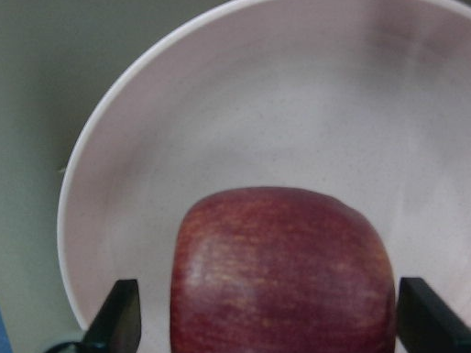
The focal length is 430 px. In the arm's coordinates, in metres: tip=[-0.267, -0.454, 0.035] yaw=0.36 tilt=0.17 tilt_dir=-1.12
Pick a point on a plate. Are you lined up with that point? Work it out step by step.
Plate: pixel (302, 86)
Going straight down, the gripper lands at: (267, 289)
Error right in the picture ≈ 0.015 m
Error up in the picture ≈ 0.070 m
Picture right, in the arm's axes = (cos(yaw), sin(yaw)) = (cos(0.36), sin(0.36)) = (0.936, 0.352)
Picture up, in the arm's axes = (-sin(yaw), cos(yaw)) = (-0.352, 0.936)
Move = error right × picture right + error up × picture up = 0.015 × (0.936, 0.352) + 0.070 × (-0.352, 0.936) = (-0.011, 0.071) m
Goal = tip + move = (-0.267, -0.454) + (-0.011, 0.071) = (-0.278, -0.383) m
Length of the move = √((-0.011)² + 0.071²) = 0.072 m
Lined up (within 0.02 m)? 0.072 ≥ 0.02, so no
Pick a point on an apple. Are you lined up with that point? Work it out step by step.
Apple: pixel (281, 296)
Going straight down, the gripper lands at: (267, 289)
Error right in the picture ≈ 0.001 m
Error up in the picture ≈ 0.026 m
Picture right, in the arm's axes = (cos(yaw), sin(yaw)) = (cos(0.36), sin(0.36)) = (0.936, 0.352)
Picture up, in the arm's axes = (-sin(yaw), cos(yaw)) = (-0.352, 0.936)
Move = error right × picture right + error up × picture up = 0.001 × (0.936, 0.352) + 0.026 × (-0.352, 0.936) = (-0.008, 0.025) m
Goal = tip + move = (-0.267, -0.454) + (-0.008, 0.025) = (-0.275, -0.429) m
Length of the move = √((-0.008)² + 0.025²) = 0.026 m
Lined up (within 0.02 m)? 0.026 ≥ 0.02, so no
